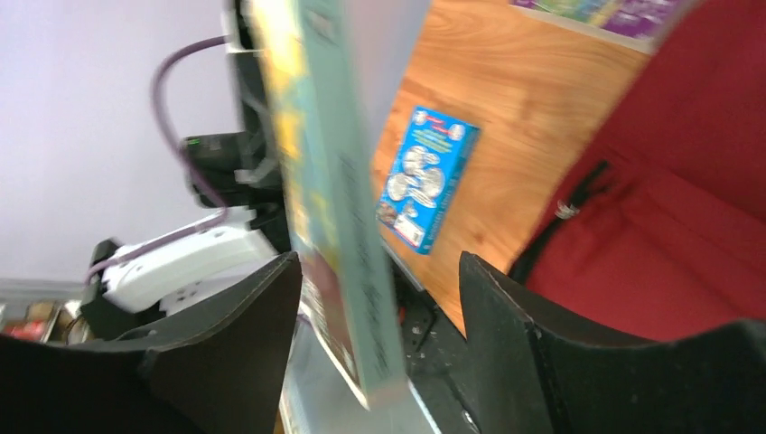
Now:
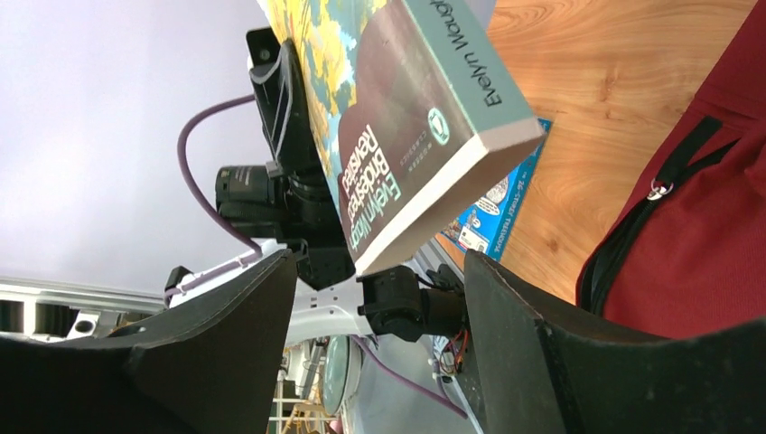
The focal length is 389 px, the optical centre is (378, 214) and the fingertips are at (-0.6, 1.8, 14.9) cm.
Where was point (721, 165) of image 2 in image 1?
[608, 196]
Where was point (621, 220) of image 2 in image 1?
[539, 231]
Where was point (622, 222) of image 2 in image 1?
[540, 233]
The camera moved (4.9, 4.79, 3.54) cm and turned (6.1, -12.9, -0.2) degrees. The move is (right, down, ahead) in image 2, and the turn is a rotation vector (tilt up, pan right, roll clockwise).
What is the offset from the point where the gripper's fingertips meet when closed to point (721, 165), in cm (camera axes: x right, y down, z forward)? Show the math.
Same point in image 1: (608, 196)
Lens distortion: small
Without the rotation = (608, 196) rotated by (-6.1, 12.9, 0.2) degrees = (747, 239)
Disparity in y = 239 − 165 = 74 px
Pixels from centre = 239 − 214 = 25 px
Depth = (focal length × move down − pixels from centre × move ahead) ÷ disparity = (389 × 4.79 − 25 × 3.54) ÷ 74 = (1863.31 − 88.5) ÷ 74 = 1774.81 ÷ 74 = 24.0 cm
Right of the camera ≈ 21.5 cm
Down from the camera ≈ -3.0 cm
Offset = (right, down, depth) − fingertips = (21.5, -3.0, 24.0) − (-0.6, 1.8, 14.9) = (22.1, -4.8, 9.1) cm
Between the fingers? no
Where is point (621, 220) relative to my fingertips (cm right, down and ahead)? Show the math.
Same point in image 1: (539, 231)
Lens distortion: small
Without the rotation = (539, 231) rotated by (-6.1, 12.9, 0.2) degrees = (657, 279)
Disparity in y = 279 − 220 = 59 px
Pixels from centre = 279 − 214 = 65 px
Depth = (focal length × move down − pixels from centre × move ahead) ÷ disparity = (389 × 4.79 − 65 × 3.54) ÷ 59 = (1863.31 − 230.1) ÷ 59 = 1633.21 ÷ 59 = 27.7 cm
Right of the camera ≈ 17.5 cm
Down from the camera ≈ 0.4 cm
Offset = (right, down, depth) − fingertips = (17.5, 0.4, 27.7) − (-0.6, 1.8, 14.9) = (18.1, -1.4, 12.8) cm
Between the fingers? no
